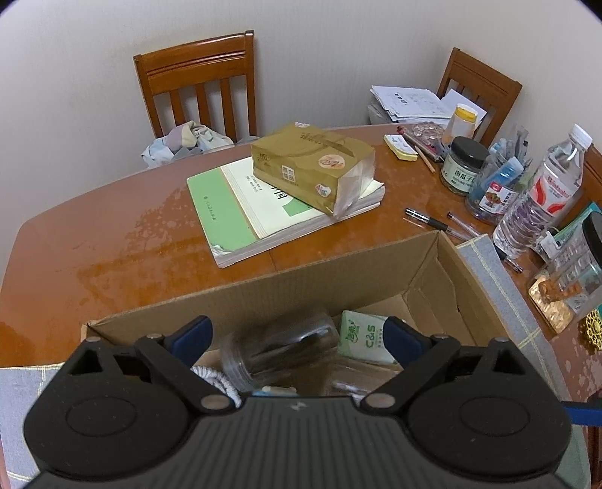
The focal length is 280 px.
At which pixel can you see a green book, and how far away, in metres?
(233, 214), 0.331 metres

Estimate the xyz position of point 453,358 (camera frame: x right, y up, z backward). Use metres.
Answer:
(0.052, -0.035, -0.079)

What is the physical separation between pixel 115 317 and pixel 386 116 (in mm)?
1005

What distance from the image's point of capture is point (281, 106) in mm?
964

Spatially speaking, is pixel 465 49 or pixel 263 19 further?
pixel 465 49

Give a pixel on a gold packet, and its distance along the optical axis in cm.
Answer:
[312, 167], 29.4 cm

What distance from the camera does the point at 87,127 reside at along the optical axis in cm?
70.4

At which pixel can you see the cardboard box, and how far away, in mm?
(338, 280), 214 mm

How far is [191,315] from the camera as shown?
18.6 centimetres

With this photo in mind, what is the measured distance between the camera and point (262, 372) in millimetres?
206

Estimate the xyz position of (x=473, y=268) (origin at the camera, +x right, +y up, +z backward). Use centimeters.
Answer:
(23.0, -2.1, -31.5)

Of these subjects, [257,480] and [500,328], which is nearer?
[257,480]

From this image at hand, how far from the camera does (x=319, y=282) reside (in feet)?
0.68

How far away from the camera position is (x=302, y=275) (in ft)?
0.63

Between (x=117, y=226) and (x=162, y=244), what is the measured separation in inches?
3.77

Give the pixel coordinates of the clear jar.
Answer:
[276,347]

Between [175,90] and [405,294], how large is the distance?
87.5cm

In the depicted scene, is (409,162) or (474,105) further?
(474,105)

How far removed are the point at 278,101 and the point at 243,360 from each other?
38.88 inches

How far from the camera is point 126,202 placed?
1.243ft

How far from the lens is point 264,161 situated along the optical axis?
0.34 metres
